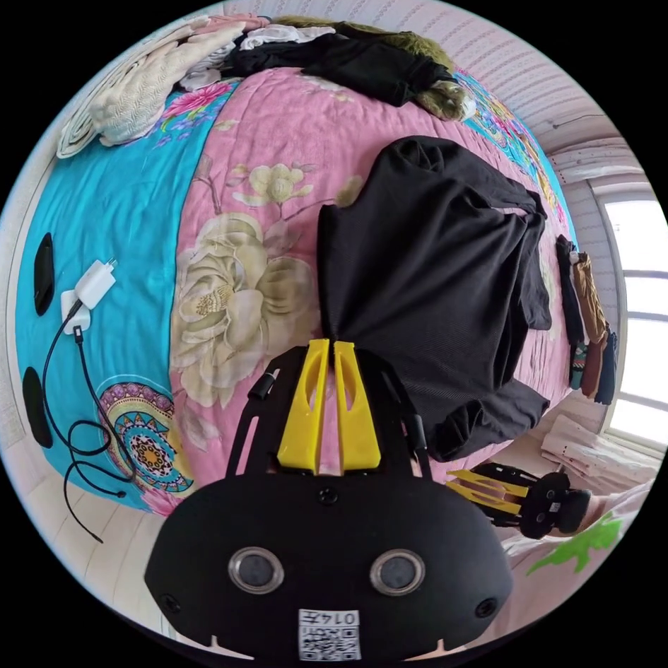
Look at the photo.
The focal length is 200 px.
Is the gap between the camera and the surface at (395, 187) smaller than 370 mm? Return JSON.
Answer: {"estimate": true}
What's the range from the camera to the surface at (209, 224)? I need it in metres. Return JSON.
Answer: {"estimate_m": 0.159}
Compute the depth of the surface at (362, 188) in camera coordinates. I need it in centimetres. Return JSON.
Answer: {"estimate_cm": 19.3}
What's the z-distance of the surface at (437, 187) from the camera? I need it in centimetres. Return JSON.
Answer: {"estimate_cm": 20.7}
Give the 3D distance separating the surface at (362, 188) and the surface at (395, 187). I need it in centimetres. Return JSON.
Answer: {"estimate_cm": 4.3}
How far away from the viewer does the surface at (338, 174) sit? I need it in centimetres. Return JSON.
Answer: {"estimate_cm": 18.6}
